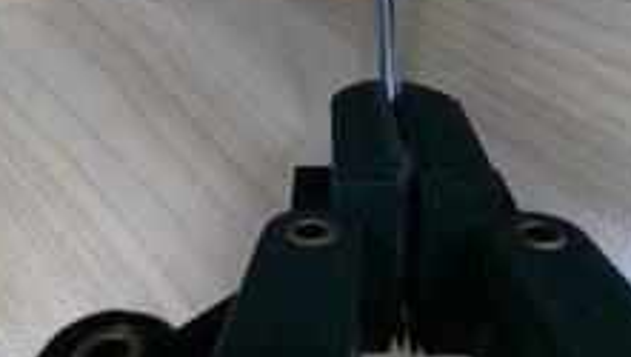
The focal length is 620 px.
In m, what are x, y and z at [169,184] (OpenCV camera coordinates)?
(-0.027, 0.001, 0.118)

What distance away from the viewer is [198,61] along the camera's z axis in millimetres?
130

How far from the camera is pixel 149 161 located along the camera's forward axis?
12.1 centimetres

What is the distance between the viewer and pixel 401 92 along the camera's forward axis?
0.313ft

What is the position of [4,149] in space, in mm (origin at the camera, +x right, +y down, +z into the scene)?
(-61, -6, 124)

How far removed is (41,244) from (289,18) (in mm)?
66

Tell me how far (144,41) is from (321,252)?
0.083 meters

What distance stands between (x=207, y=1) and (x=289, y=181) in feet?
0.159

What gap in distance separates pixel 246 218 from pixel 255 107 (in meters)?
0.023

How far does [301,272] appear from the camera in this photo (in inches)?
2.62

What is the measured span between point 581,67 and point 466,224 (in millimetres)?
65

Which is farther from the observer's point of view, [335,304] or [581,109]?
[581,109]

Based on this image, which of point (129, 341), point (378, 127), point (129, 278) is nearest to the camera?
point (129, 341)

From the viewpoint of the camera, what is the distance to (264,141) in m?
0.120

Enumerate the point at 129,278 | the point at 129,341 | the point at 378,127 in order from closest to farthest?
the point at 129,341
the point at 378,127
the point at 129,278

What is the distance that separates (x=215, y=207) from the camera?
116 mm

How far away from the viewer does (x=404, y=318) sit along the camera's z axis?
82 millimetres

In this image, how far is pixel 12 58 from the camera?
0.134 metres

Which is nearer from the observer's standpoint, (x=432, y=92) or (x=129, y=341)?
(x=129, y=341)

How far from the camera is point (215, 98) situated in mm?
125

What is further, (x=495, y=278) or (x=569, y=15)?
(x=569, y=15)

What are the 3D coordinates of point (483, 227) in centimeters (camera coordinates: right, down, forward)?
(2.0, 0.6, 7.5)

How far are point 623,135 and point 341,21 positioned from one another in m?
0.061
